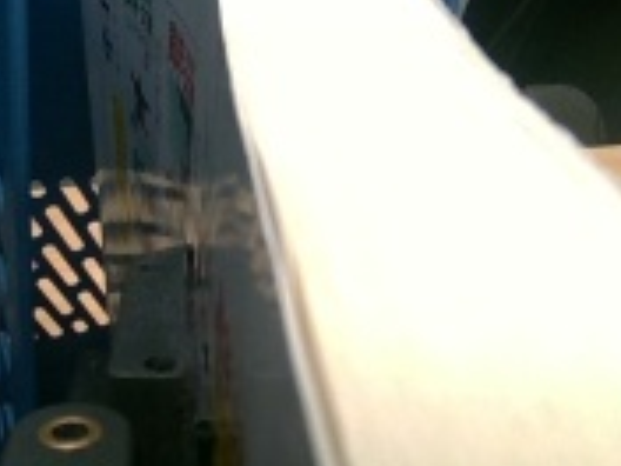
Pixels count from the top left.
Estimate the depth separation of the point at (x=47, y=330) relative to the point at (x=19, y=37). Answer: 7.3 inches
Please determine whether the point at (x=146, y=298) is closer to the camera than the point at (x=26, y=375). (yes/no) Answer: yes
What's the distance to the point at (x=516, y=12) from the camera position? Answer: 63.0 inches
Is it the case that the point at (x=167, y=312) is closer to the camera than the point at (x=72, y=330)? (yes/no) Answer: yes
